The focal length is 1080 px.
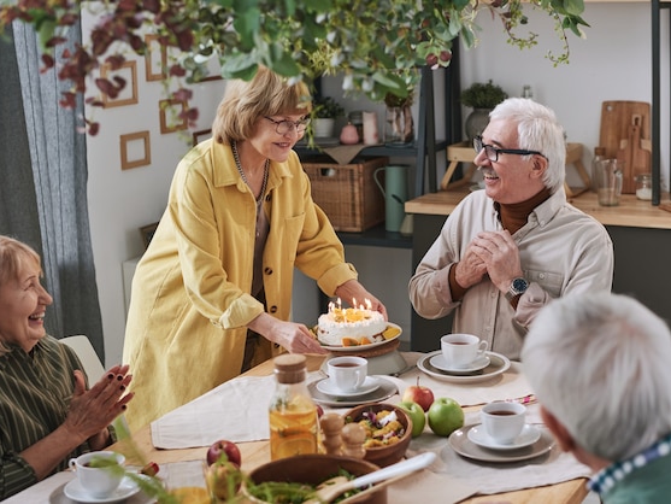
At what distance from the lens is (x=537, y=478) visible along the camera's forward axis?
81.3 inches

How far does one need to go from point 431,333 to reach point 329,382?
2055 mm

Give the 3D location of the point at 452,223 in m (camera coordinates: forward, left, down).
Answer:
(3.12, -0.34, -0.08)

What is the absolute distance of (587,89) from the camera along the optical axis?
479 centimetres

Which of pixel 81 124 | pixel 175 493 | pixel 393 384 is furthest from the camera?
pixel 81 124

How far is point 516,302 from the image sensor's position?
114 inches

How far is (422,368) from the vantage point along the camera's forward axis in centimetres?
266

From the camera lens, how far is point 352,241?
4.87m

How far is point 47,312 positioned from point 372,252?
1.81 meters

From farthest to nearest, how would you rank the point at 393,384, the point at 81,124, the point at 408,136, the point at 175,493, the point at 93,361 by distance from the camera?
1. the point at 408,136
2. the point at 81,124
3. the point at 93,361
4. the point at 393,384
5. the point at 175,493

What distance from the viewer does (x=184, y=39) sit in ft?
4.67

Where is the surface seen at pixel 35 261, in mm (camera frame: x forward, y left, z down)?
(2395, 661, 20)

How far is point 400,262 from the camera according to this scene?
528cm

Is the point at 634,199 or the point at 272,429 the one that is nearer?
the point at 272,429

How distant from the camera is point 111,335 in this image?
457 cm

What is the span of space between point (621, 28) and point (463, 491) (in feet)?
10.4

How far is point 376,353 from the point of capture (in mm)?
2659

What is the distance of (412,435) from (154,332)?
3.19ft

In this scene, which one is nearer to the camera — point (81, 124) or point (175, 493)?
point (175, 493)

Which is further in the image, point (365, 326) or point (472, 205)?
point (472, 205)

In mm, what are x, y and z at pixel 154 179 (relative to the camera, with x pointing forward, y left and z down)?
(4744, 790, -319)

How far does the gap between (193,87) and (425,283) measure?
206 cm

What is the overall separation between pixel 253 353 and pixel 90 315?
4.75 ft
